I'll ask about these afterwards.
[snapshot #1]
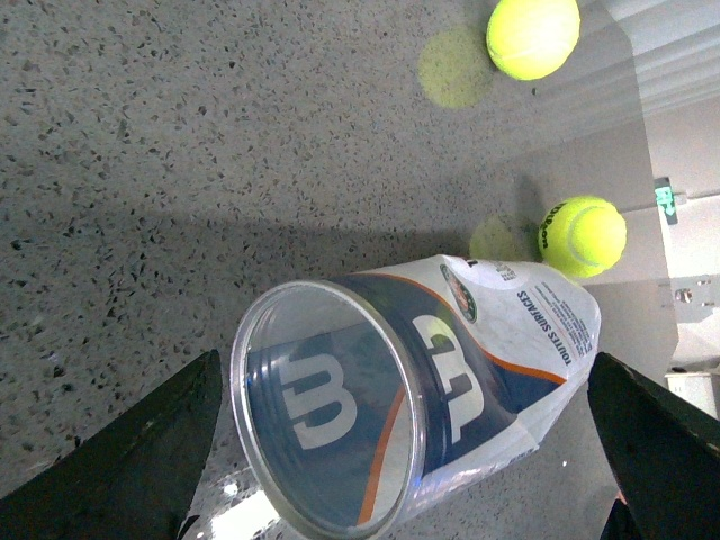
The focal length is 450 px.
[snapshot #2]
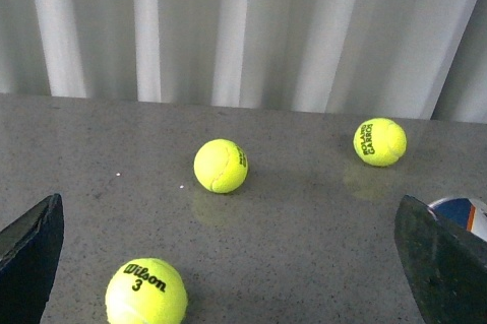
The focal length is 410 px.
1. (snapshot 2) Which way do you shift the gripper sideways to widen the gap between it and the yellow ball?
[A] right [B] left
[A]
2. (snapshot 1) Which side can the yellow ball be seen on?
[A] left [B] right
[B]
